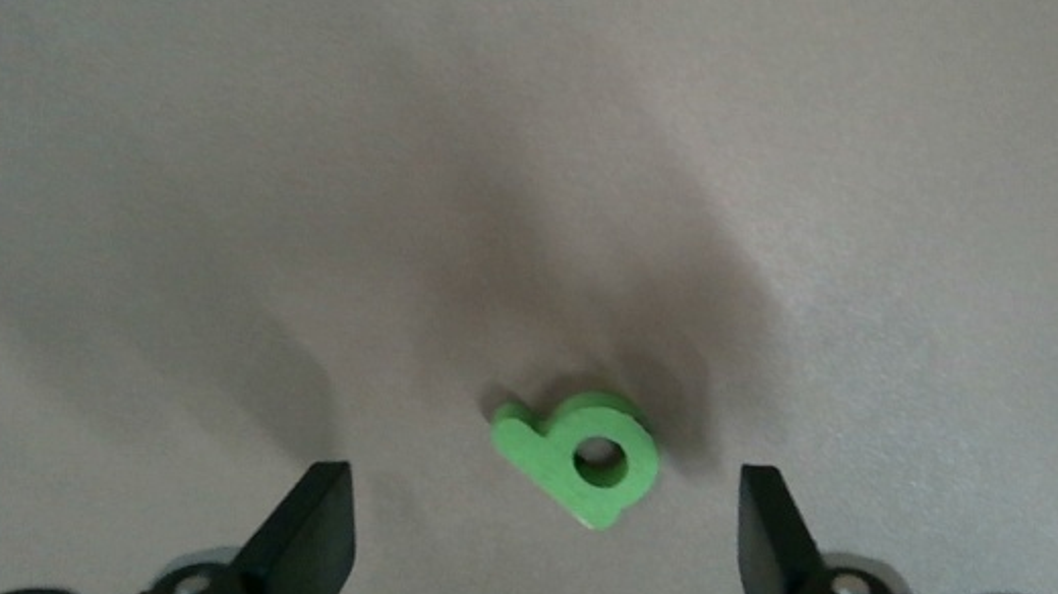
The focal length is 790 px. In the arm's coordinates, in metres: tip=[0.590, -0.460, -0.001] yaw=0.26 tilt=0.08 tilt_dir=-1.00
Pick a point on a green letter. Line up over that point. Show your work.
Green letter: pixel (582, 454)
Going straight down, the gripper lands at: (545, 510)
Offset right in the picture ≈ 0.008 m
Offset up in the picture ≈ 0.014 m
Picture right, in the arm's axes = (cos(yaw), sin(yaw)) = (cos(0.26), sin(0.26)) = (0.966, 0.257)
Picture up, in the arm's axes = (-sin(yaw), cos(yaw)) = (-0.257, 0.966)
Move = offset right · picture right + offset up · picture up = 0.008 · (0.966, 0.257) + 0.014 · (-0.257, 0.966) = (0.004, 0.016) m
New position = tip + move = (0.590, -0.460) + (0.004, 0.016) = (0.594, -0.444) m
Distance to move = √(0.004² + 0.016²) = 0.016 m
Lined up before moving (within 0.02 m)? 0.016 < 0.02, so yes
